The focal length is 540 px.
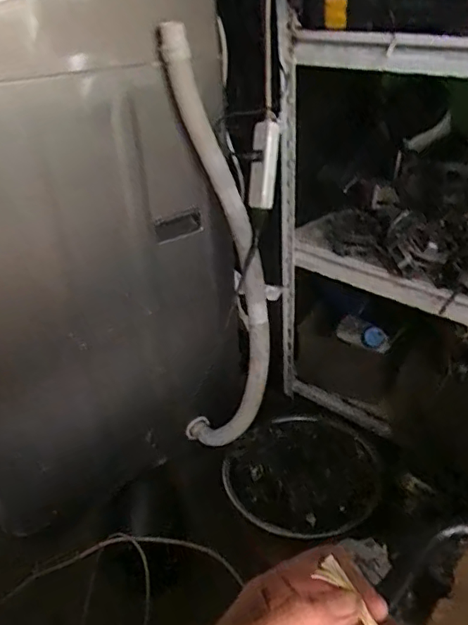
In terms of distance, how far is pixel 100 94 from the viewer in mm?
786

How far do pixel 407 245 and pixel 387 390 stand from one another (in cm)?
37.8

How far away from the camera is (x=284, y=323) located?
1210mm

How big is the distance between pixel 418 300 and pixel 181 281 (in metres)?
0.431

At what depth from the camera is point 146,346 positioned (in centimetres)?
103.8

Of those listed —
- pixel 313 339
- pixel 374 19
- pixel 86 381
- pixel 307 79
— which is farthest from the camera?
pixel 313 339

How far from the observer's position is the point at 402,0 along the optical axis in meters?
0.791

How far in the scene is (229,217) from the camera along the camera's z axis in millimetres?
906

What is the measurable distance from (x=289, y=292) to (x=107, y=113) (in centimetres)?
52.0

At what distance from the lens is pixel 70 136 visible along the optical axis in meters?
0.867

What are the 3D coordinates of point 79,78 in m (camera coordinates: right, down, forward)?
(-0.205, -0.311, 0.727)

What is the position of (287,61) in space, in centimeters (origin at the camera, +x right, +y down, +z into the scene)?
(9.0, -41.9, 90.1)

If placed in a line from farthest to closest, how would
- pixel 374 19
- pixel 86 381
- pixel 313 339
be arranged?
pixel 313 339 → pixel 86 381 → pixel 374 19

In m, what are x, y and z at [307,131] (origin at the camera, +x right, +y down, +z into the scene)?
(0.140, -0.341, 1.013)

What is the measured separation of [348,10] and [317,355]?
0.686 metres

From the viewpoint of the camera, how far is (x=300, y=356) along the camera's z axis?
4.073ft

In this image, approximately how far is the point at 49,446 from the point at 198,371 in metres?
0.330

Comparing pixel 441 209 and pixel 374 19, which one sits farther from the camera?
pixel 441 209

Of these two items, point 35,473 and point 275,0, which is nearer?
point 275,0

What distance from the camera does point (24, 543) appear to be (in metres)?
1.063

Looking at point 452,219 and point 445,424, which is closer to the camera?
point 452,219

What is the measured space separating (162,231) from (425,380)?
599mm

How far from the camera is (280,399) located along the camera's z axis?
4.248 feet
